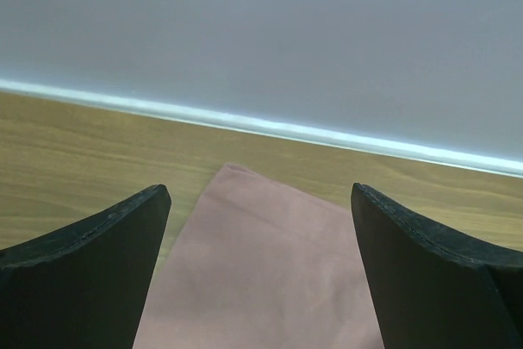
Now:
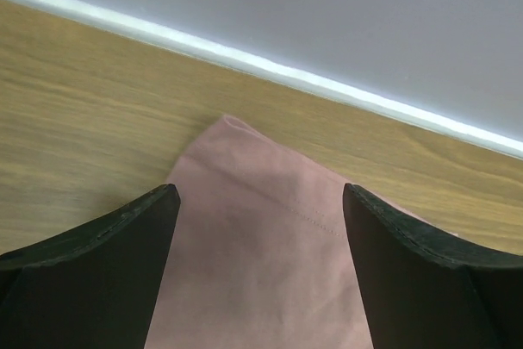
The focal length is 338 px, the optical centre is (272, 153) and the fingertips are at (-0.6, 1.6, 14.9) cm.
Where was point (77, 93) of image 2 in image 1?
[132, 159]
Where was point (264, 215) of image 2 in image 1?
[264, 234]
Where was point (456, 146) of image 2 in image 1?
[430, 168]
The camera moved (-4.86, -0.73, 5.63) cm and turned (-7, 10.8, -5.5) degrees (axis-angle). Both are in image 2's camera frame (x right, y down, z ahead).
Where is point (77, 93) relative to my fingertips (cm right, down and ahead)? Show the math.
Same point in image 1: (132, 159)
Lens distortion: small
Without the rotation = (132, 159) rotated by (7, -10.8, 5.5) degrees = (51, 98)
Disparity in x = 51 - 77 = -26 px
Pixels from centre = 51 - 272 = -221 px
Depth = (focal length × move right - pixels from centre × move ahead) / disparity = (338 × (-4.86) - (-221) × 5.63) / (-26) = (-1642.68 - (-1244.23)) / (-26) = -398.45 / (-26) = 15.3 cm
Right of the camera = (x - centre x) × depth / focal length = (77 - 272) × 15.3 / 338 = -8.8 cm
Down from the camera = (y - centre y) × depth / focal length = (93 - 153) × 15.3 / 338 = -2.7 cm
Offset = (right, down, depth) - fingertips = (-8.8, -2.7, 15.3) - (-0.6, 1.6, 14.9) = (-8.2, -4.3, 0.4) cm
If I closed now, would that point be between the fingertips? no
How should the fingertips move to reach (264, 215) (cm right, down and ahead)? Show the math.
Same point in image 1: (264, 234)
Lens distortion: small
Without the rotation = (264, 234) rotated by (7, -10.8, 5.5) degrees = (194, 189)
Disparity in x = 194 - 264 = -70 px
Pixels from centre = 194 - 272 = -78 px
Depth = (focal length × move right - pixels from centre × move ahead) / disparity = (338 × (-4.86) - (-78) × 5.63) / (-70) = (-1642.68 - (-439.14)) / (-70) = -1203.54 / (-70) = 17.2 cm
Right of the camera = (x - centre x) × depth / focal length = (264 - 272) × 17.2 / 338 = -0.4 cm
Down from the camera = (y - centre y) × depth / focal length = (215 - 153) × 17.2 / 338 = 3.2 cm
Offset = (right, down, depth) - fingertips = (-0.4, 3.2, 17.2) - (-0.6, 1.6, 14.9) = (0.2, 1.6, 2.3) cm
If I closed now, would that point be between the fingertips? no
